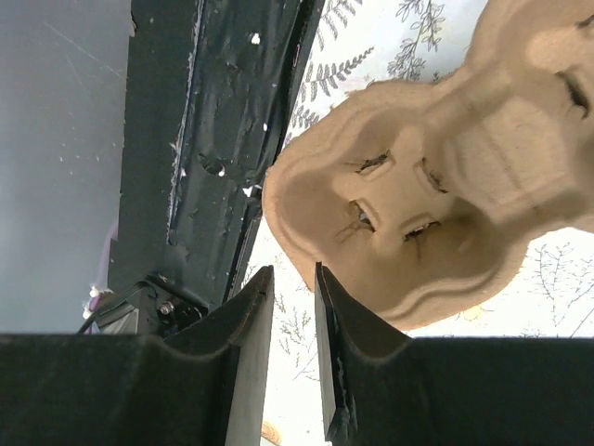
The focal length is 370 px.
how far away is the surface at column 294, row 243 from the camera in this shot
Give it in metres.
0.184 m.

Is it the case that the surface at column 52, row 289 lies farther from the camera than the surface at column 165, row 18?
Yes.

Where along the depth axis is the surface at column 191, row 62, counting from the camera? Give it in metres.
0.237 m.

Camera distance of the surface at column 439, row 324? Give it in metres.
0.237 m.

